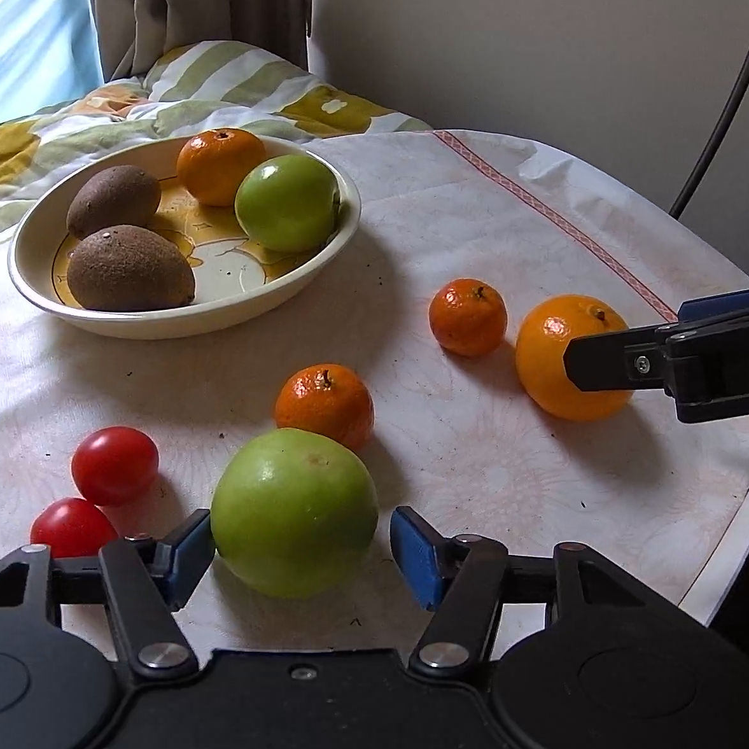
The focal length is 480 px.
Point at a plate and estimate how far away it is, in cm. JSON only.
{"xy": [228, 272], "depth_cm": 23.8}
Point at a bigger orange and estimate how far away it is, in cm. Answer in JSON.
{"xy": [214, 163], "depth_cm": 24.5}
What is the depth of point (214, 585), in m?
0.153
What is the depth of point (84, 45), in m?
0.941
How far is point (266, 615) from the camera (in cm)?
14.8
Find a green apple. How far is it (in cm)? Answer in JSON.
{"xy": [295, 502], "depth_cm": 11.9}
